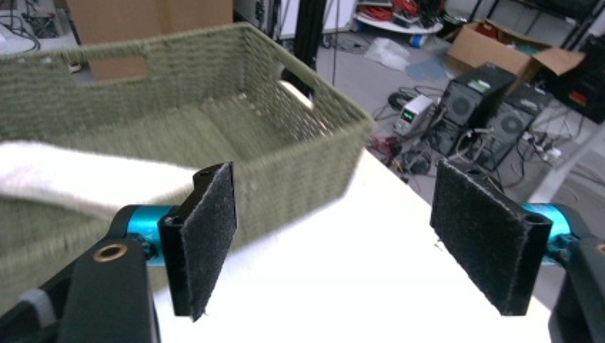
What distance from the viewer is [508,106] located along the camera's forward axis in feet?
4.403

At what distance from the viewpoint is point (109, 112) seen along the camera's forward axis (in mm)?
406

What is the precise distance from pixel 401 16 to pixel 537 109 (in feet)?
4.837

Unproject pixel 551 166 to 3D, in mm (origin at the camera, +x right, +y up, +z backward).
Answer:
(1317, 24, -1626)

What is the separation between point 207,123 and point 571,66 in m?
2.433

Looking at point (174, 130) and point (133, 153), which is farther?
point (174, 130)

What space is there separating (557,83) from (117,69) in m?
2.637

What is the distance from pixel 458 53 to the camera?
7.317ft

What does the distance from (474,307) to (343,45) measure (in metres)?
2.368

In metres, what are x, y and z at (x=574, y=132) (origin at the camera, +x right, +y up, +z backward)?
(1.661, 0.237, -1.879)

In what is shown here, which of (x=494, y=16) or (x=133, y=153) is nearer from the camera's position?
(x=133, y=153)

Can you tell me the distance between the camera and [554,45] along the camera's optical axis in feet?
7.581

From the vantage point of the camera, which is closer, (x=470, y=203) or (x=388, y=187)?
(x=470, y=203)

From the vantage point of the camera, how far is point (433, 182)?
56.71 inches

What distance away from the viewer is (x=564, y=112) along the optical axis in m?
2.043

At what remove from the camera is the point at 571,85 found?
6.788 feet

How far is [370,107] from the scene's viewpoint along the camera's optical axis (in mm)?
1824

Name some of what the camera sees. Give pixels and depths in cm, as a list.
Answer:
- basket [177,70]: 42.2 cm
